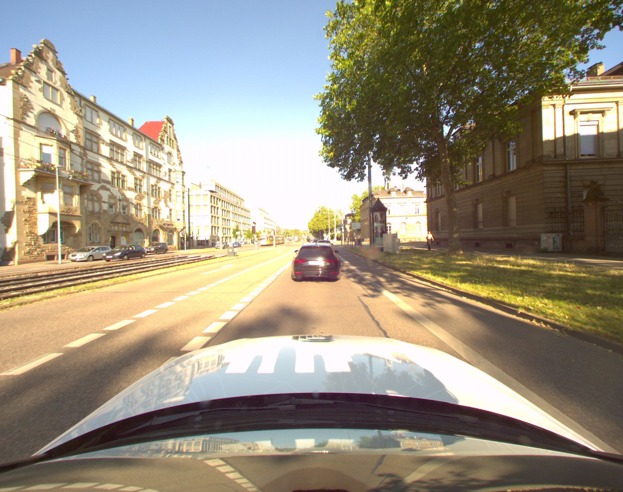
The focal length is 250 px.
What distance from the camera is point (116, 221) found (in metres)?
33.4

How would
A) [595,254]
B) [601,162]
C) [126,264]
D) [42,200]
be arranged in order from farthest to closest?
[42,200] → [126,264] → [601,162] → [595,254]

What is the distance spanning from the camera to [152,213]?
136ft

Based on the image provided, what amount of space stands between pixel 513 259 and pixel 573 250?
539 centimetres

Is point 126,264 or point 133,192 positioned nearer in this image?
point 126,264

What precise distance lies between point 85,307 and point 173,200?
47552mm

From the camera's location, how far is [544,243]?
15008mm

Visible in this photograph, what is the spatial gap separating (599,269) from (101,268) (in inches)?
945

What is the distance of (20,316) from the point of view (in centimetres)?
513

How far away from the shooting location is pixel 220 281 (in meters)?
9.38

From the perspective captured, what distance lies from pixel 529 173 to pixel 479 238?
651 centimetres

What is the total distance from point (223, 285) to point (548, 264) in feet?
39.4

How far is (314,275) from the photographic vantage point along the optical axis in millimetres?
8728

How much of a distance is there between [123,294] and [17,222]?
25446mm

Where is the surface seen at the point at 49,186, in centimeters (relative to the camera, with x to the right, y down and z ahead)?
(-2553, -575, 2419)

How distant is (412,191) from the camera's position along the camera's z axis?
57955 millimetres

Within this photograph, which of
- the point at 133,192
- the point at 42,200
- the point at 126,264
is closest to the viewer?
the point at 126,264

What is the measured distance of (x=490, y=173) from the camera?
19.9 meters

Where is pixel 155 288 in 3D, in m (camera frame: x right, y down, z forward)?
(-4.99, 1.34, 8.07)

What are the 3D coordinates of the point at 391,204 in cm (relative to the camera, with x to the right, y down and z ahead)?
(1821, -949, 5799)

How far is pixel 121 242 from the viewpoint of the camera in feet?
114

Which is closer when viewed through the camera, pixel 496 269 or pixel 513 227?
pixel 496 269

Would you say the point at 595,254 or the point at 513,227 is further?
the point at 513,227
